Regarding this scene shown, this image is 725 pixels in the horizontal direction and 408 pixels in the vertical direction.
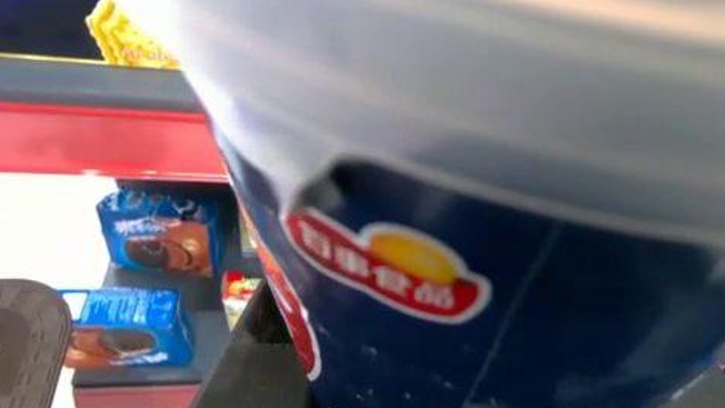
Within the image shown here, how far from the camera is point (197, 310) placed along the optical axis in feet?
2.093

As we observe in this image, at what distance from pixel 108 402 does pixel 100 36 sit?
0.450m

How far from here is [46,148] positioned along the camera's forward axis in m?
0.301

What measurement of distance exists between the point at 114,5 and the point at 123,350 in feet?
1.347

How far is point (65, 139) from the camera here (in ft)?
0.982

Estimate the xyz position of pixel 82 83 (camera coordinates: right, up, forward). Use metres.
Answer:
(-0.160, 0.068, 0.303)

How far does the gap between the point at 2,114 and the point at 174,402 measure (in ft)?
1.353

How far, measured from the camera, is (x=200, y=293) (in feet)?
2.133

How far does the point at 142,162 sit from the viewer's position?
310mm

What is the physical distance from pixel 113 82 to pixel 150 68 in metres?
0.023

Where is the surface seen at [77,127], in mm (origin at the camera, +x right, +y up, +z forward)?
(-159, 43, 296)

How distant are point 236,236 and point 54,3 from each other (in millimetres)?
435

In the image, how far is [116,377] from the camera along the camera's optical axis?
0.585 metres

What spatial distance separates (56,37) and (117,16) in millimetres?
40

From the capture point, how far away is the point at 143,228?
0.624 meters

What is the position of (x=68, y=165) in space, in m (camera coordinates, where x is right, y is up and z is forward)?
(-0.170, 0.022, 0.307)

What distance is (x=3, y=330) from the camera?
27.2cm

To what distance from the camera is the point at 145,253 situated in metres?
0.647
